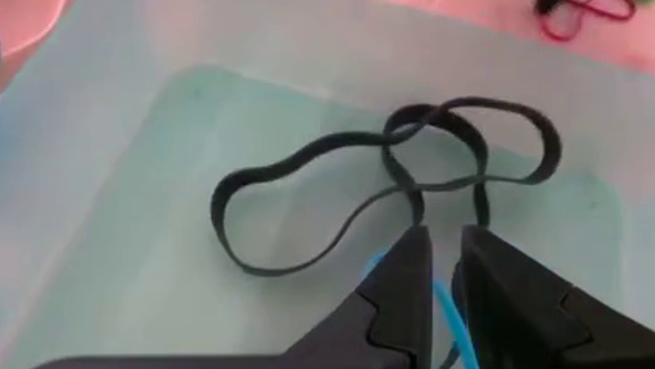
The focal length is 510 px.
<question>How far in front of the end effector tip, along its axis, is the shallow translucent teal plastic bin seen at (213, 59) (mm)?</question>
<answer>154 millimeters</answer>
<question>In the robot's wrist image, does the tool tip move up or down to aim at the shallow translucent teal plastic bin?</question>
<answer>up</answer>
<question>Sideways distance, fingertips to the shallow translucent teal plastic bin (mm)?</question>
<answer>left 101 millimeters</answer>
